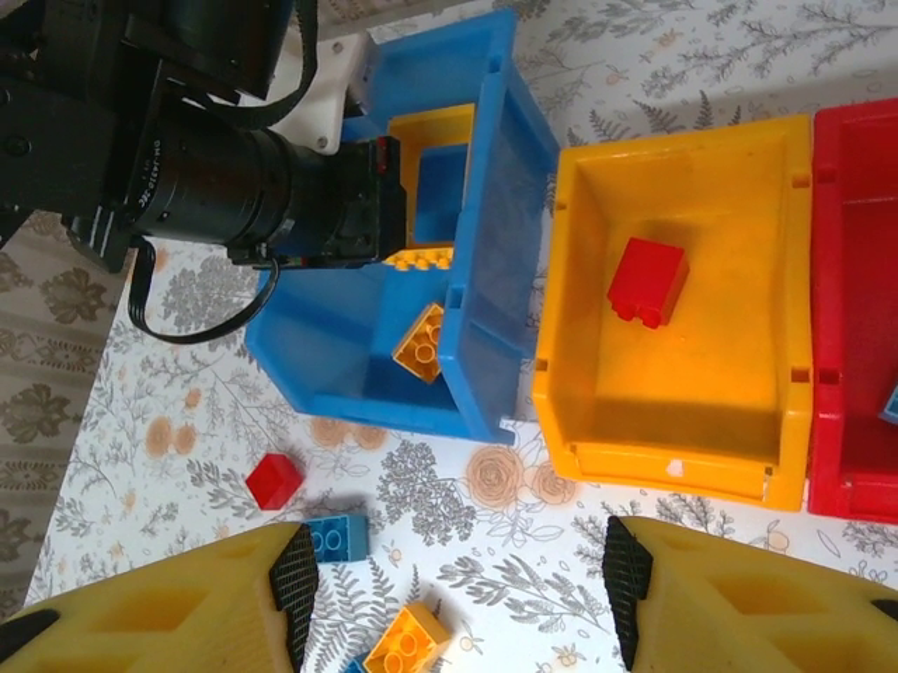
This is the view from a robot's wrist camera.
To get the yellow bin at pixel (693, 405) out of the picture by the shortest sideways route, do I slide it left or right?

right

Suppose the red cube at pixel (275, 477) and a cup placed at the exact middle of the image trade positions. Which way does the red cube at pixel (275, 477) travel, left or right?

right

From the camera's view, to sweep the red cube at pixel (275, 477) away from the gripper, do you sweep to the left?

yes

